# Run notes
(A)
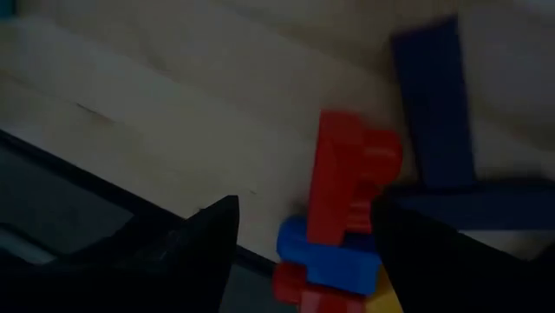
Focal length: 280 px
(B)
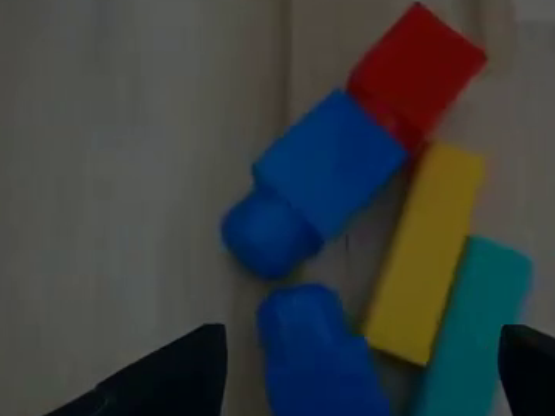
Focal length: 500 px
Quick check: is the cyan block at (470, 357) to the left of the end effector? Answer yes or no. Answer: no
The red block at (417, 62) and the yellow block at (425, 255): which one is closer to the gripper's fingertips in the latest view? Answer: the yellow block
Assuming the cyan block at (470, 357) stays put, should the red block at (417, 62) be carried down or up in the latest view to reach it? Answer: down
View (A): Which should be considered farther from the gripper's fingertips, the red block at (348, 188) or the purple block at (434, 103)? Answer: the purple block
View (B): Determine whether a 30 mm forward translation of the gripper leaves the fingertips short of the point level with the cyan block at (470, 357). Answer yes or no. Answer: yes
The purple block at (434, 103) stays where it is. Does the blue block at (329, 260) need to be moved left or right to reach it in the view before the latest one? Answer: right
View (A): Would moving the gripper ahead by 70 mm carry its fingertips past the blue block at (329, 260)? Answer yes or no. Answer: yes
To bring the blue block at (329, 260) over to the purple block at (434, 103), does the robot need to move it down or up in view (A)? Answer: up
